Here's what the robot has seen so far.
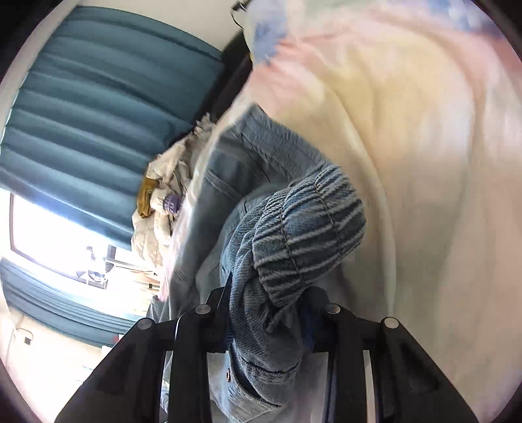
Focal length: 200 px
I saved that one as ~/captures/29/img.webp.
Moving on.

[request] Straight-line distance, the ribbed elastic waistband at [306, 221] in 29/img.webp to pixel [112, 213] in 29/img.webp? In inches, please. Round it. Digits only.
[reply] 63
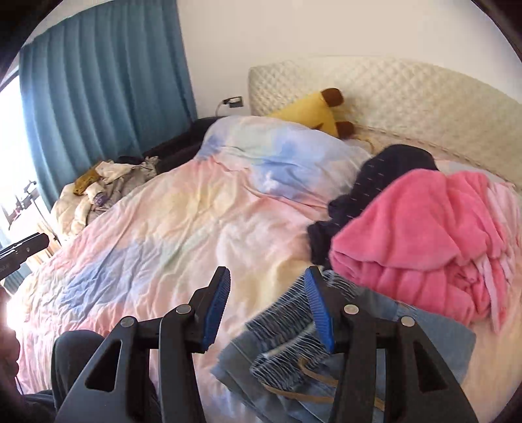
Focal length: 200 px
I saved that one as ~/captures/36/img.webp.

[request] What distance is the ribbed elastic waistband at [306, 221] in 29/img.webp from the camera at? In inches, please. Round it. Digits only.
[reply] 3
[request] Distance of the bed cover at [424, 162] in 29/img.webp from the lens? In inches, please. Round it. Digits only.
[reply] 5
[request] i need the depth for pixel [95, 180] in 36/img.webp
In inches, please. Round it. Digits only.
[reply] 39
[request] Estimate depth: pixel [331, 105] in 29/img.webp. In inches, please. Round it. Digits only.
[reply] 9
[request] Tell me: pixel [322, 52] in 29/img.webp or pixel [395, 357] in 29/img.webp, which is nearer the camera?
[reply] pixel [395, 357] in 29/img.webp
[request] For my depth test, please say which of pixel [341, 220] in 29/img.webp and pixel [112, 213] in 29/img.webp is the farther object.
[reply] pixel [112, 213] in 29/img.webp
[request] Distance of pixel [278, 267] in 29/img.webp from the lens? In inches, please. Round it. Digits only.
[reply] 3
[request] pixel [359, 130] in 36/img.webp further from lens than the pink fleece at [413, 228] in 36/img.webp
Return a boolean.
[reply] true
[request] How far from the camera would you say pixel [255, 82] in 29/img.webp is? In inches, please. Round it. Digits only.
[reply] 17
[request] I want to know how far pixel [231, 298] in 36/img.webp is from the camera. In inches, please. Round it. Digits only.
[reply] 14
